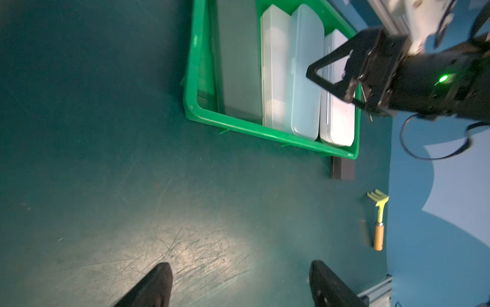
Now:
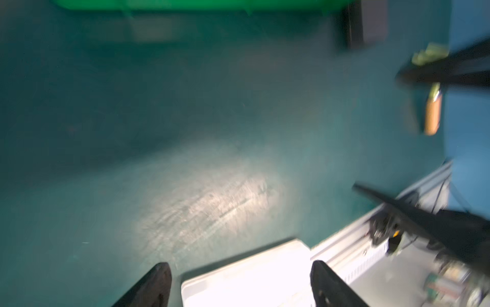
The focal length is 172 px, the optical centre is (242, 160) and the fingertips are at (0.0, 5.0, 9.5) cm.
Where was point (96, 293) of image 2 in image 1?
out of view
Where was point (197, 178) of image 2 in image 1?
[219, 242]
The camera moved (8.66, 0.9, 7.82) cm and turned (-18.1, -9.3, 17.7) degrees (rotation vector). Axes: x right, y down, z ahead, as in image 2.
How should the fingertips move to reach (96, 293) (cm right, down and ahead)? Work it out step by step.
Match in image 1: out of view, so can't triangulate
Depth ≈ 17.5 cm
Right of the camera ≈ -15.0 cm
Down from the camera ≈ 12.7 cm
From the fingertips = (right, down, depth) - fingertips = (-15.0, 12.7, 17.5) - (0.0, 5.0, 9.5) = (-15.0, 7.7, 8.0) cm
Between the fingers? no
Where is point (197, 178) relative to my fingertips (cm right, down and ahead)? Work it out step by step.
Match in image 1: (219, 242)
Lens distortion: small
Without the rotation = (219, 242) rotated by (18.1, 9.3, -17.7) degrees = (263, 182)
Shift in x = 263 - 197 = 66 px
Pixels from centre = 263 - 242 = 21 px
Depth = (focal length × move right - pixels from centre × move ahead) / shift = (172 × 8.66 - 21 × 7.82) / 66 = (1489.52 - 164.22) / 66 = 1325.3 / 66 = 20.1 cm
Right of the camera ≈ -5.2 cm
Down from the camera ≈ 1.9 cm
From the fingertips = (right, down, depth) - fingertips = (-5.2, 1.9, 20.1) - (0.0, 5.0, 9.5) = (-5.2, -3.1, 10.6) cm
Between the fingers? no
